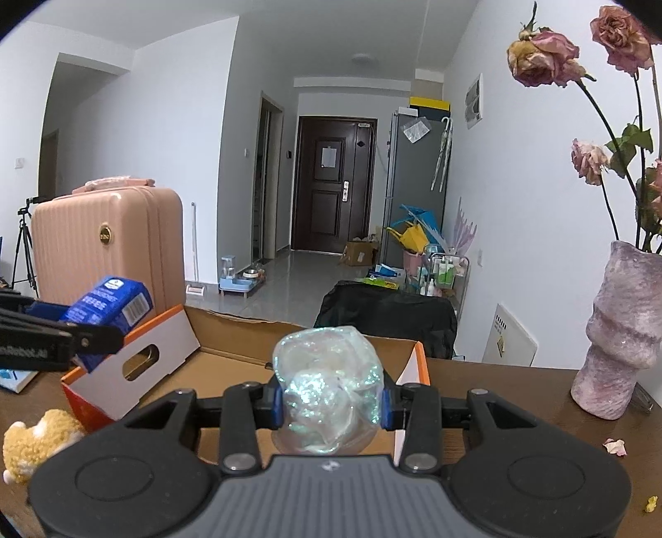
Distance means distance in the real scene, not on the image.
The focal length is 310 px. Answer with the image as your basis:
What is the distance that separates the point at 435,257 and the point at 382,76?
319.8 centimetres

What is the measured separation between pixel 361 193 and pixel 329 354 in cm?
460.0

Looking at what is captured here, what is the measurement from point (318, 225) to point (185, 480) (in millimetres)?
4755

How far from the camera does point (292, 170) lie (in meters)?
4.36

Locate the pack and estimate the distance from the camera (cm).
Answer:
[109,302], 17.3 cm

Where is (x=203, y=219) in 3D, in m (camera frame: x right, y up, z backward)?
(-1.166, 0.717, -2.554)

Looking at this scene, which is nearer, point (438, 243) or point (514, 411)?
point (514, 411)

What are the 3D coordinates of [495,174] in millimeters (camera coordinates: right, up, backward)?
(860, 658, -1365)

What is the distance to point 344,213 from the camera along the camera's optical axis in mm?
4546

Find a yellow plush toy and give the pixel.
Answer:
[37,443]

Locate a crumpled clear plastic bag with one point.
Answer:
(329, 389)

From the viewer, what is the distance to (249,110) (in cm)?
264.8

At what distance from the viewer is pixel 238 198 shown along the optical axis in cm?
287.9

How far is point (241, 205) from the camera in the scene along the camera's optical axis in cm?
299.9

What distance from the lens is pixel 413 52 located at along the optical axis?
8.133 feet

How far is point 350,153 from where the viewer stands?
13.835 feet

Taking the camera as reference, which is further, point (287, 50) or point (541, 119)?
point (287, 50)

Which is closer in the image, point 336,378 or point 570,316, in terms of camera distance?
point 336,378

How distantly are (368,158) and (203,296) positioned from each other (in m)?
3.06

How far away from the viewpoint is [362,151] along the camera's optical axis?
4.18 m
